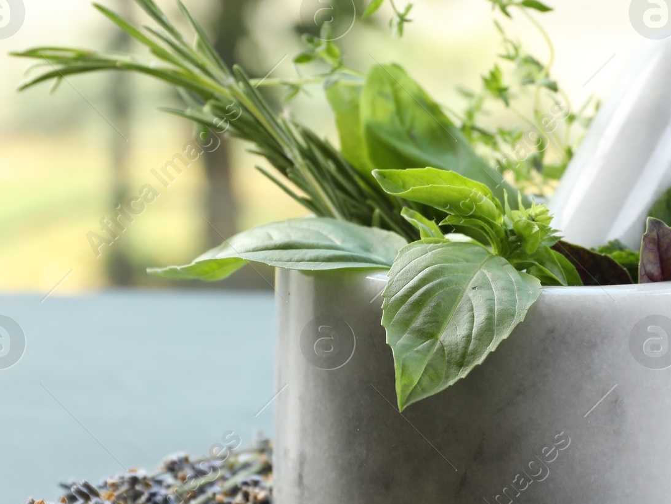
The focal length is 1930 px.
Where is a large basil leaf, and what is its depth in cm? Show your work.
Pixel: (295, 248)
Edges: (150, 271), (402, 239)
Size in pixels = sqrt((402 - 150)**2 + (271 - 239)**2) = 254 px
Real size ~ 5.9 cm
Distance from the camera = focal length * real size / size in pixels = 1930 * 5.9 / 254 = 44.8 cm
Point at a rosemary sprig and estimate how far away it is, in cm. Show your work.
Pixel: (226, 105)
Edges: (96, 8), (412, 233)
Size in pixels = sqrt((412 - 96)**2 + (233 - 8)**2) = 388 px
Real size ~ 10.0 cm
Distance from the camera = focal length * real size / size in pixels = 1930 * 10.0 / 388 = 49.7 cm
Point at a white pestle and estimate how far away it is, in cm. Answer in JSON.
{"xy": [646, 138], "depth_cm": 51.1}
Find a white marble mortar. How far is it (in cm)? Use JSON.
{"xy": [536, 472], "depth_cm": 43.8}
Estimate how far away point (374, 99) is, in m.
0.503
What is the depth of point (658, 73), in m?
0.519
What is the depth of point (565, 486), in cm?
43.9
